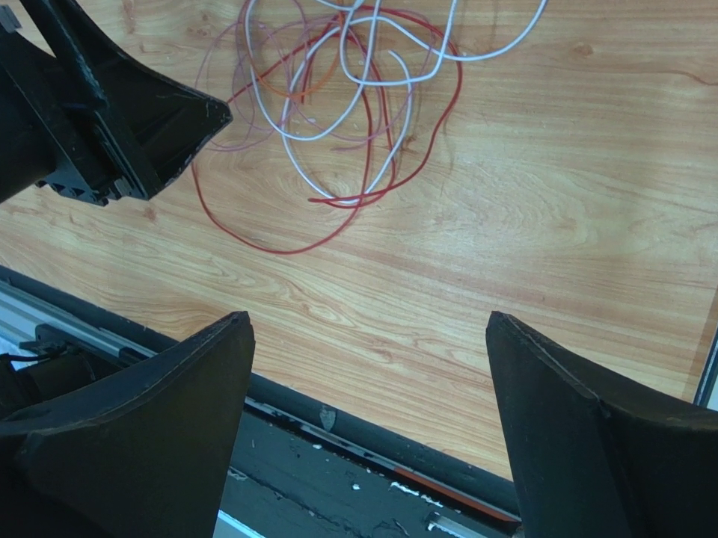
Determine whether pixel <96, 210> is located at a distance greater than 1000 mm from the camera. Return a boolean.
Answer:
False
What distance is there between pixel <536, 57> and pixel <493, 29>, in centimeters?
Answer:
It's about 3.0 cm.
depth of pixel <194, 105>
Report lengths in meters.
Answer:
Maybe 0.271 m.
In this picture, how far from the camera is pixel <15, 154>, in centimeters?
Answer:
Approximately 21.3 cm.
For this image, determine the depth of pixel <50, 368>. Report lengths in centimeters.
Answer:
I'd estimate 49.5 cm.
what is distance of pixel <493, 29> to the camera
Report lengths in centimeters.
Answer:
It's about 26.5 cm away.
